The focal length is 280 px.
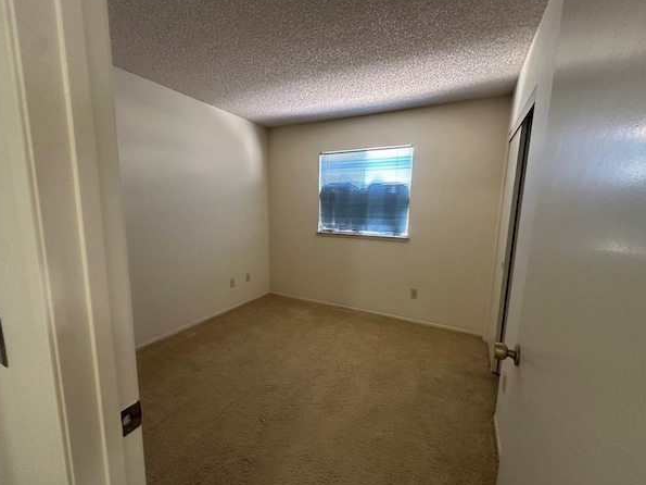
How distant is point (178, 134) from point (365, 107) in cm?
192

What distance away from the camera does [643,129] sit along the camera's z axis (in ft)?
1.08

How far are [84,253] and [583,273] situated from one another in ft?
2.53

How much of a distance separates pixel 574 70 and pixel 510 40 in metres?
1.63

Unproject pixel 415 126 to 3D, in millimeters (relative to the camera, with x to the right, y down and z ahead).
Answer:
(986, -1238, 3084)

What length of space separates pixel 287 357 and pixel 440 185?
91.2 inches

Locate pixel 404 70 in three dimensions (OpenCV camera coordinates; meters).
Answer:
(0.61, -1.30, 2.18)

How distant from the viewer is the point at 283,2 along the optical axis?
58.1 inches

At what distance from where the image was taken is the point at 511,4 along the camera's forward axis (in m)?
1.50

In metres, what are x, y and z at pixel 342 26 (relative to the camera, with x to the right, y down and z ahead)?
(0.11, -1.25, 1.67)

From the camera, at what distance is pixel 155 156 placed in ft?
8.45

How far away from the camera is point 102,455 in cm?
47

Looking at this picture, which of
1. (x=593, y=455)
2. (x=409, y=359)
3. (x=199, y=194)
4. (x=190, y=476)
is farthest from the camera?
(x=199, y=194)

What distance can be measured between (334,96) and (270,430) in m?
2.75

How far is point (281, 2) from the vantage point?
147 cm

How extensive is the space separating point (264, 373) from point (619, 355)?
228cm

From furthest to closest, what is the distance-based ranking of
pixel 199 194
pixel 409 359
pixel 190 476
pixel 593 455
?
pixel 199 194, pixel 409 359, pixel 190 476, pixel 593 455

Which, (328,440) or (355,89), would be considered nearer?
(328,440)

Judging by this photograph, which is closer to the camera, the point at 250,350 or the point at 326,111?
the point at 250,350

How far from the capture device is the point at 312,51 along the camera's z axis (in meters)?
1.93

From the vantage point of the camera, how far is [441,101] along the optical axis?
2.87m

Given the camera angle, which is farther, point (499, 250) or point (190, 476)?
point (499, 250)

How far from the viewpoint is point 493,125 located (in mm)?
2748
